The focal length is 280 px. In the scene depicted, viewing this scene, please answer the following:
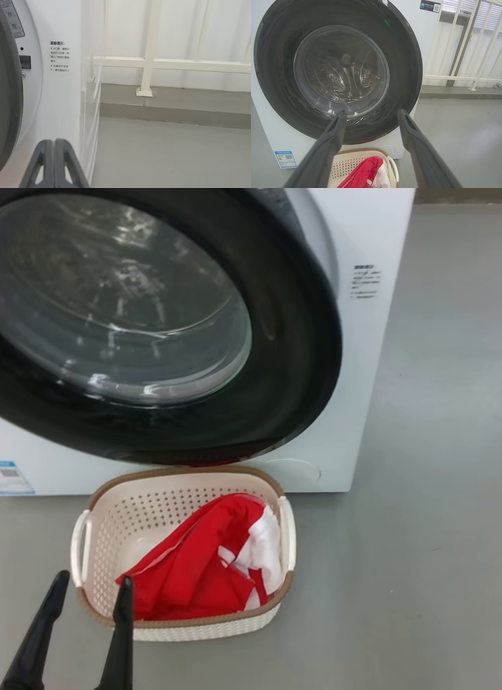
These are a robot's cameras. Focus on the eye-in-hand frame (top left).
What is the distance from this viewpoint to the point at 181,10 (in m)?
1.293

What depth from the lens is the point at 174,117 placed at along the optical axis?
1.305 metres

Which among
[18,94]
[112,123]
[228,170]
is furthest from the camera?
[112,123]

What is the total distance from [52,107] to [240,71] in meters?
1.075

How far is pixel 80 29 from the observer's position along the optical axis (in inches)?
15.61

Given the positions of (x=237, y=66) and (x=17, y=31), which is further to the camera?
(x=237, y=66)

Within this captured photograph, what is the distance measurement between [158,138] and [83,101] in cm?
73.5

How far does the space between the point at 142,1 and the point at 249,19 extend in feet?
1.444

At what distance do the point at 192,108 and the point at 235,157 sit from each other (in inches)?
11.71

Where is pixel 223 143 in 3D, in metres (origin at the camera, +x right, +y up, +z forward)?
(0.354, -0.190, 1.189)

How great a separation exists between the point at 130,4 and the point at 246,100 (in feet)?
2.277

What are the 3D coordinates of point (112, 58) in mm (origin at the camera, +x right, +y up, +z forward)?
(-66, 158, 1286)

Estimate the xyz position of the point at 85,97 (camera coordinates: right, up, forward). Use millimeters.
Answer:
(-69, -7, 481)

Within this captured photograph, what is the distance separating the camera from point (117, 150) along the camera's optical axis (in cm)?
105.2

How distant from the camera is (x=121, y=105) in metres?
1.263

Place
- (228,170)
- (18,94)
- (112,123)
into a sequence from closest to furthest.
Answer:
(18,94)
(228,170)
(112,123)

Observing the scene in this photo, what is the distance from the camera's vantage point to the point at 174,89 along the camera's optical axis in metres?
1.474

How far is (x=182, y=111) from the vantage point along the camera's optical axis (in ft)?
4.359

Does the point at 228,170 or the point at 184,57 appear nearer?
the point at 228,170

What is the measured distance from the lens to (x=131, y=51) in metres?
1.325

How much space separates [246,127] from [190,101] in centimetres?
24.5

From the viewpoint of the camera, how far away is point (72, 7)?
0.383 meters
